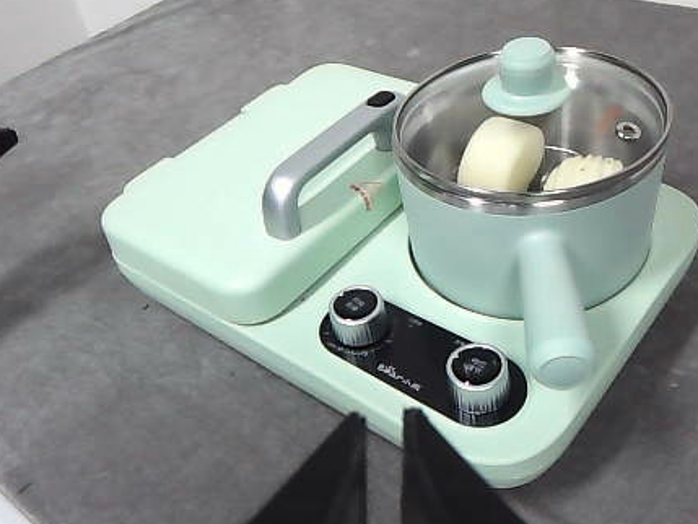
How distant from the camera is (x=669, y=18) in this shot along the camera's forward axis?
0.771 meters

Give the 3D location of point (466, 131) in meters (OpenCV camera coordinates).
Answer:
(0.074, -0.083, 0.463)

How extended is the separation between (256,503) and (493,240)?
0.206m

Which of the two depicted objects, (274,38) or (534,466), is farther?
(274,38)

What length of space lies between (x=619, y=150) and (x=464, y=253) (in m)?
0.108

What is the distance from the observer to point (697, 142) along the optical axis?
607 mm

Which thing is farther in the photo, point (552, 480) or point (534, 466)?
point (552, 480)

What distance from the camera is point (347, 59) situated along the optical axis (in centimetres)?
83.0

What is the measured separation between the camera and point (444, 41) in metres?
0.821

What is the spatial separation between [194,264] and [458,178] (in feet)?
0.572

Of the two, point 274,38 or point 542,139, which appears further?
point 274,38

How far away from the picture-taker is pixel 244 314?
1.488 ft

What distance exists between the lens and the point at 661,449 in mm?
409

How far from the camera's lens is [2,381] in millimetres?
544

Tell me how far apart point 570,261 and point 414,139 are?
0.410 ft

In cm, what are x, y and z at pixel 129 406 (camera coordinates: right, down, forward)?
(-14.8, 9.8, 50.5)

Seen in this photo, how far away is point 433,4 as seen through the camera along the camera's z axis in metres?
0.901

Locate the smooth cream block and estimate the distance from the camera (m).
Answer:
[498, 155], 0.438 m
